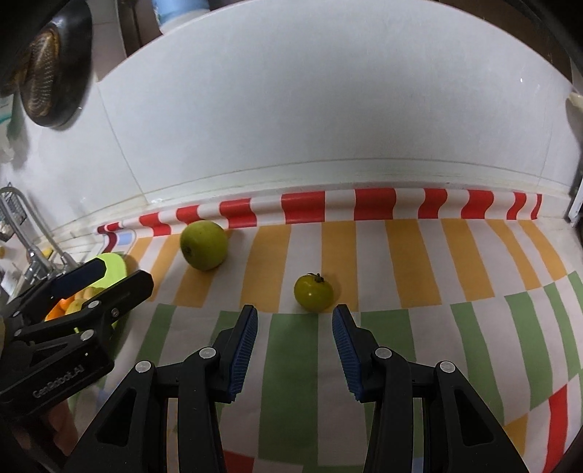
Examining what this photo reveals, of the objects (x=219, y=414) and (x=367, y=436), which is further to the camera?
(x=219, y=414)

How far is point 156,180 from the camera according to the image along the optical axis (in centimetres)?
24.4

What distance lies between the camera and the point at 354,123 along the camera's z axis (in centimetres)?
18.3

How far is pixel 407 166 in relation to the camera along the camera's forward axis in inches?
8.06

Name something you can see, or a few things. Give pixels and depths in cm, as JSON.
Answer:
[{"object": "small green fruit", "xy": [313, 297], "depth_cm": 15.7}]

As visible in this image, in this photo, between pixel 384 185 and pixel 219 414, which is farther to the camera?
pixel 384 185

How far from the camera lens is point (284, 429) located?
11.0cm

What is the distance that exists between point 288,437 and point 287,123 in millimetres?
254

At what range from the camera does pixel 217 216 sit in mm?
245

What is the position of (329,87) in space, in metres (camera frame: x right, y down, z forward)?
(0.031, -0.145, 0.160)

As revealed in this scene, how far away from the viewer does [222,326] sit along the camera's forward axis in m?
0.171

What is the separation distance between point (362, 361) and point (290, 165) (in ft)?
0.660

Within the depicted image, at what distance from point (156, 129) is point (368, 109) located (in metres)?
0.227

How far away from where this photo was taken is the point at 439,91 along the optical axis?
5.50 inches

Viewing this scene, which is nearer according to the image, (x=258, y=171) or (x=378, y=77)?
(x=378, y=77)

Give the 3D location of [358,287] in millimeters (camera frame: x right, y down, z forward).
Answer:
(52, 31, 178)

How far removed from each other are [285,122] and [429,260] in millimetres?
189

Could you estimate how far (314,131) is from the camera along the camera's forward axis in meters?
0.194
